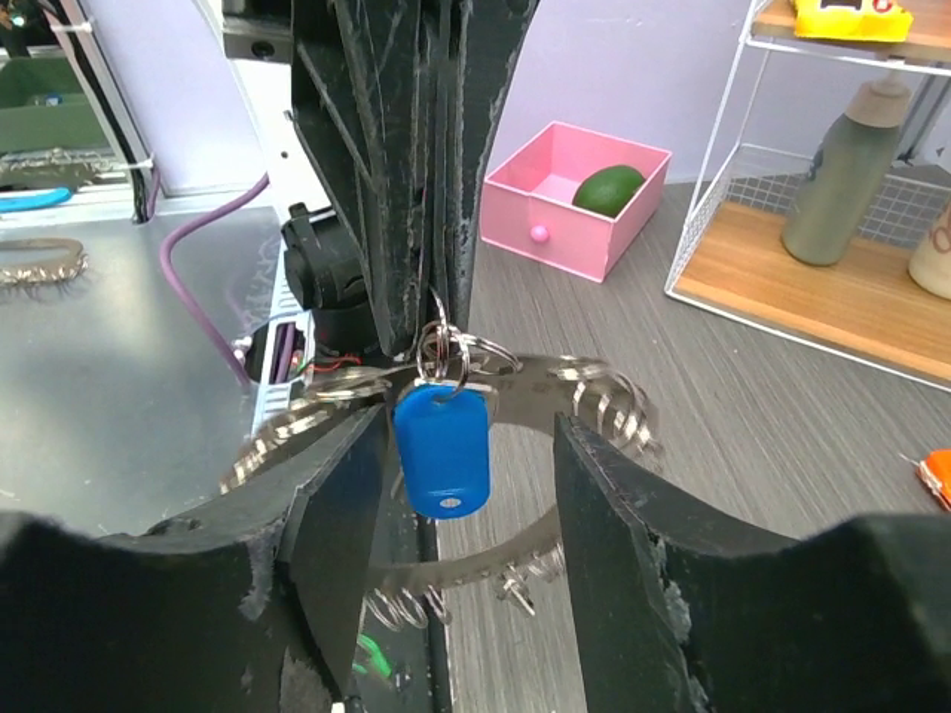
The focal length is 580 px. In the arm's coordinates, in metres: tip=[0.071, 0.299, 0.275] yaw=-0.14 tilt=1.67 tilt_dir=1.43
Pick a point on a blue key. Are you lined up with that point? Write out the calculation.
Blue key: at (440, 427)
Where the gripper would land if it went straight down: (466, 426)
Error right in the picture ≈ -0.005 m
Error up in the picture ≈ -0.012 m
Picture right, in the arm's axes = (cos(yaw), sin(yaw)) = (cos(-0.14), sin(-0.14)) = (0.990, -0.140)
Picture up, in the arm's axes = (-sin(yaw), cos(yaw)) = (0.140, 0.990)
Move = error right * picture right + error up * picture up = -0.005 * (0.990, -0.140) + (-0.012) * (0.140, 0.990) = (-0.007, -0.011) m
Target = tip + move = (0.071, 0.299) + (-0.007, -0.011) = (0.064, 0.288) m
Length of the move = sqrt((-0.007)^2 + (-0.011)^2) = 0.013 m
Lined up (within 0.02 m)? 0.013 < 0.02, so yes
